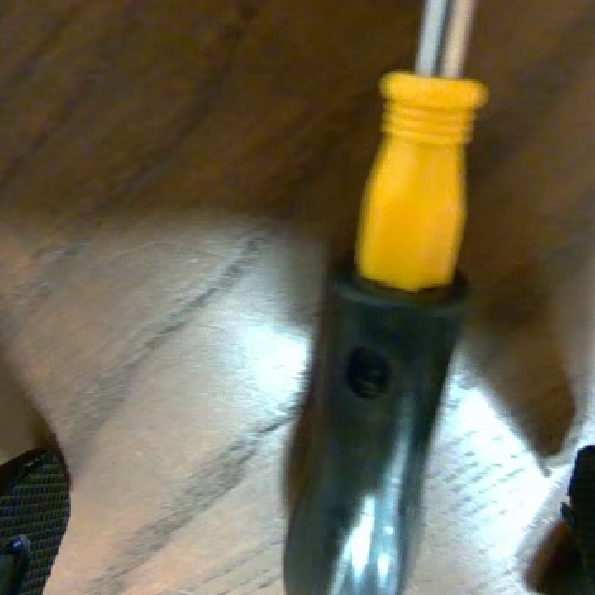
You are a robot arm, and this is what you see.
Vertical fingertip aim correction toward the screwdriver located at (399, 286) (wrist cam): Up.
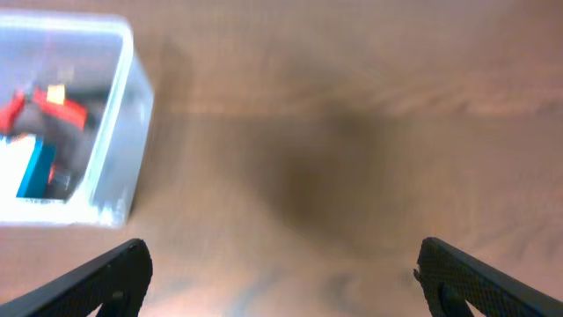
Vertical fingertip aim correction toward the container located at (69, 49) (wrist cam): Up.
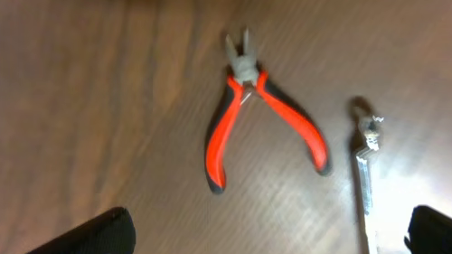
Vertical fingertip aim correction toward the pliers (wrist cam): Up.
